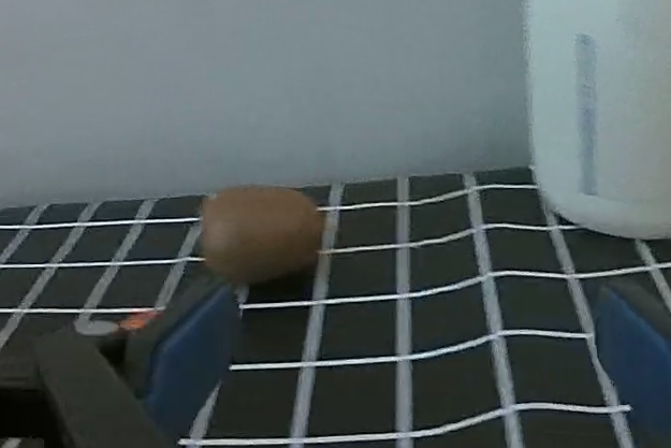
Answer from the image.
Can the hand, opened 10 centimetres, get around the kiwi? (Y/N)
Y
